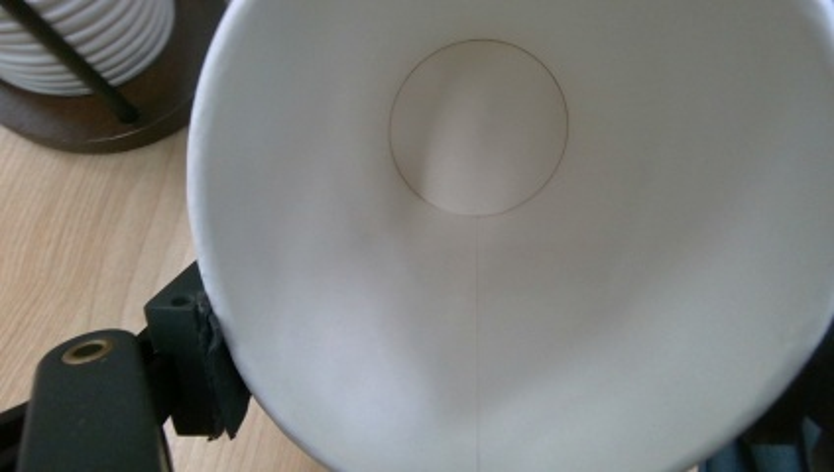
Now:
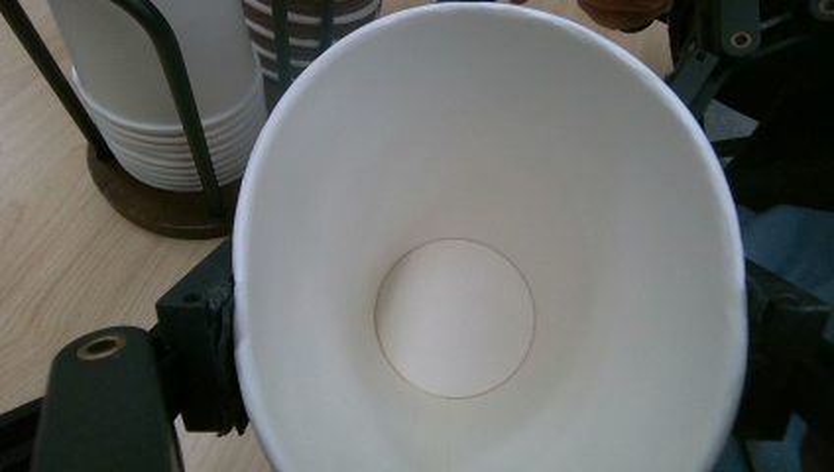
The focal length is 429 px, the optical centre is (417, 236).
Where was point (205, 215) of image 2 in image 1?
[116, 122]
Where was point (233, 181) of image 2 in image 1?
[136, 75]
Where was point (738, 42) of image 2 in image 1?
out of view
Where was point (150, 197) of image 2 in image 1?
[40, 108]
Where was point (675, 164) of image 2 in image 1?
out of view
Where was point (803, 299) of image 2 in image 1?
on the gripper
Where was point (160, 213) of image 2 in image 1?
[58, 126]
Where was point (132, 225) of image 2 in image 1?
[35, 145]
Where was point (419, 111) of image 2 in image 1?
out of view
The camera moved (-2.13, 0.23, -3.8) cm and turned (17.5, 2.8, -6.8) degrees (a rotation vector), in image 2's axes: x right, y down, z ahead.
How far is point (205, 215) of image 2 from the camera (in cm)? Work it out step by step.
In image 1: (116, 122)
Lens distortion: small
Corrected for the turn = (116, 122) rotated by (-17.5, -2.8, 6.8) degrees = (106, 218)
Disparity in x = 106 − 205 = -99 px
Pixels from centre = 106 − 417 = -311 px
Depth = (focal length × move right − pixels from centre × move ahead) / disparity = (429 × (-2.13) − (-311) × (-3.8)) / (-99) = (-913.77 − 1181.8) / (-99) = -2095.57 / (-99) = 21.2 cm
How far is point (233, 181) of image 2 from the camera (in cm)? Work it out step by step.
In image 1: (136, 75)
Lens distortion: small
Corrected for the turn = (136, 75) rotated by (-17.5, -2.8, 6.8) degrees = (140, 179)
Disparity in x = 140 − 233 = -93 px
Pixels from centre = 140 − 417 = -277 px
Depth = (focal length × move right − pixels from centre × move ahead) / disparity = (429 × (-2.13) − (-277) × (-3.8)) / (-93) = (-913.77 − 1052.6) / (-93) = -1966.37 / (-93) = 21.1 cm
